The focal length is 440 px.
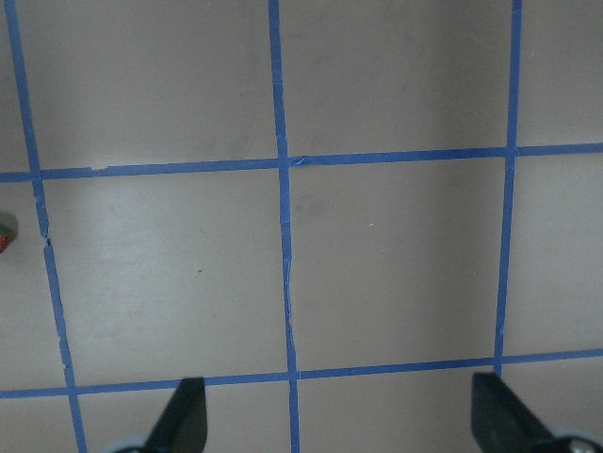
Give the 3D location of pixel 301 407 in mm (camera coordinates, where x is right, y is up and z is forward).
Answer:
(-1, -204, 499)

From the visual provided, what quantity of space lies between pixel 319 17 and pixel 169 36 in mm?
144

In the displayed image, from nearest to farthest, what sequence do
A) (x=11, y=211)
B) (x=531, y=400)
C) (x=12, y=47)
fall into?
1. (x=12, y=47)
2. (x=11, y=211)
3. (x=531, y=400)

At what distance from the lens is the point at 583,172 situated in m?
0.46

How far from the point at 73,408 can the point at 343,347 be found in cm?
30.2

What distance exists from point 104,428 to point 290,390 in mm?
210

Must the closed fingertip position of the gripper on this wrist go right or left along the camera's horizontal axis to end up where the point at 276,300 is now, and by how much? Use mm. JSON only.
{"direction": "left", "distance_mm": 40}

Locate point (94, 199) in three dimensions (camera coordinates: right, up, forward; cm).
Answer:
(-20.9, 2.9, 43.9)

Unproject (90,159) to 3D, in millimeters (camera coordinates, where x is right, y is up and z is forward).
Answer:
(-209, 67, 431)

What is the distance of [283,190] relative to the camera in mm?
449

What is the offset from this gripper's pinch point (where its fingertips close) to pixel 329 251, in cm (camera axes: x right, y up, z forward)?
(1.6, 3.3, 30.4)

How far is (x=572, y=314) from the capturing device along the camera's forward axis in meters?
0.49

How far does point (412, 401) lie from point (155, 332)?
0.30 meters

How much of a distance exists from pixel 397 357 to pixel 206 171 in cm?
29.2

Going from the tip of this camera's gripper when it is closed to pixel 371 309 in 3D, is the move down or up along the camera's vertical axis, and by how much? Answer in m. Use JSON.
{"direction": "down", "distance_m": 0.031}

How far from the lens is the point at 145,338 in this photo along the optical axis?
470 millimetres

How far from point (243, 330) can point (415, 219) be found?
0.22 m

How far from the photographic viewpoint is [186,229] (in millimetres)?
451

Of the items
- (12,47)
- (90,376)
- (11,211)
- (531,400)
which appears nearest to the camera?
(12,47)

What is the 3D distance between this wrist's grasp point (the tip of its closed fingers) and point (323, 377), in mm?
350

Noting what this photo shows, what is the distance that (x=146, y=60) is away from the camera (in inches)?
16.41

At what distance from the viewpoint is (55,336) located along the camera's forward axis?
0.46 m

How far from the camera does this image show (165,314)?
46.6 cm

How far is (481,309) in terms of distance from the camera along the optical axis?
487 mm

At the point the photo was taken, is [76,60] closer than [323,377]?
Yes

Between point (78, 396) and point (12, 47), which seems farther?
point (78, 396)

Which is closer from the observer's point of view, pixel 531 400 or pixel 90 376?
pixel 90 376
